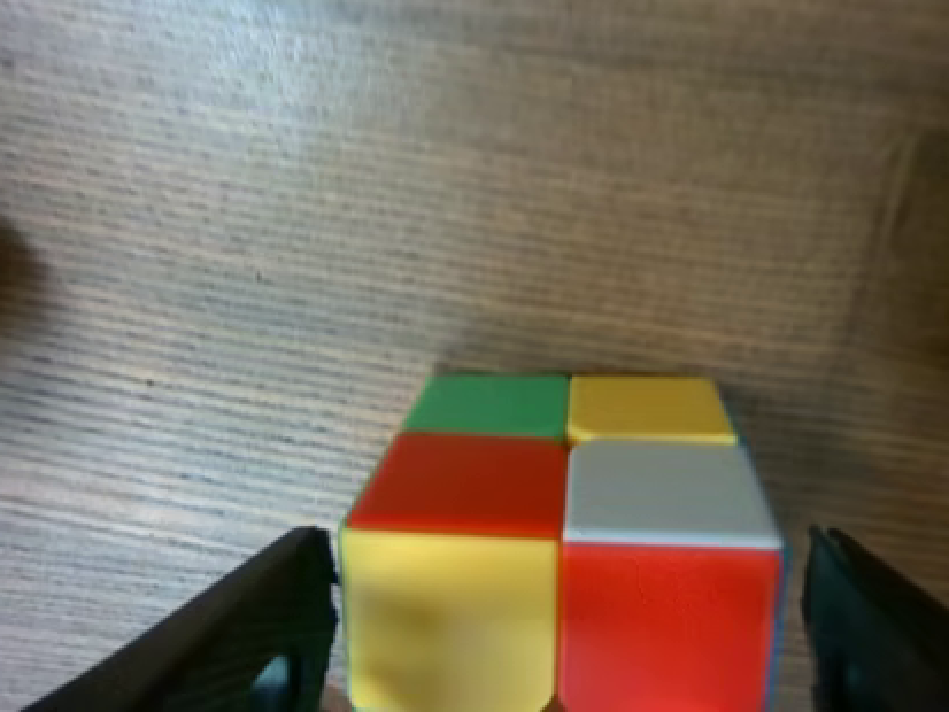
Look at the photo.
What is the fingertip distance to the cube at column 672, row 538? In inches, please.

0.8

